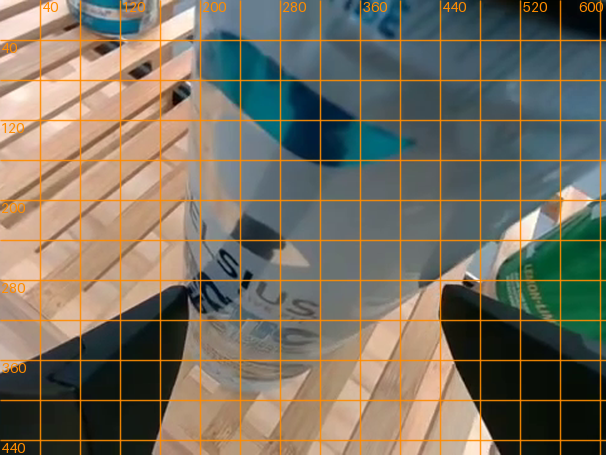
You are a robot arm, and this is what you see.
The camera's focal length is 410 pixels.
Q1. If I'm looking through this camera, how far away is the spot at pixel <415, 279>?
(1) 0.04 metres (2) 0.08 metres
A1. 2

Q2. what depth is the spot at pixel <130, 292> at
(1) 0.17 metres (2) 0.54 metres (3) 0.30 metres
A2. 1

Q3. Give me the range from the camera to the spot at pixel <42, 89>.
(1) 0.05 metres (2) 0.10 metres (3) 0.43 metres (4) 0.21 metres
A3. 4

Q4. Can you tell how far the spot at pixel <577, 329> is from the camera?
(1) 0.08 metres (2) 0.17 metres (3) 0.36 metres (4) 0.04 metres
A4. 2

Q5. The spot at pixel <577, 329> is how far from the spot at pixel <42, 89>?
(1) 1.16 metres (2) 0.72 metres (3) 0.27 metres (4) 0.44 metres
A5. 3

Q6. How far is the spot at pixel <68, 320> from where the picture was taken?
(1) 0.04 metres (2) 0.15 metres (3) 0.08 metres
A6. 2

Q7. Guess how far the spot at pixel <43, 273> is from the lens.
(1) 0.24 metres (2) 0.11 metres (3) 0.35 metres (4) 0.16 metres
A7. 4

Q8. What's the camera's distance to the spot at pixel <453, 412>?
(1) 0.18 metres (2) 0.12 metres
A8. 1

